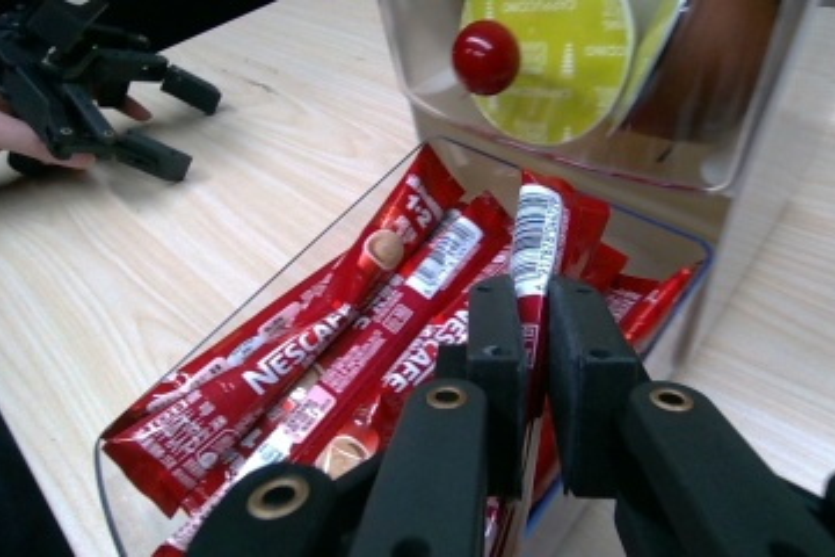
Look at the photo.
Edge to edge, how wide is the red knob? Answer in a sentence.
Edge to edge, the red knob spans 17 millimeters.
Tell me the distance from the viewpoint to the red knob. Answer in a sentence.
The estimated depth of the red knob from the camera is 119 millimeters.
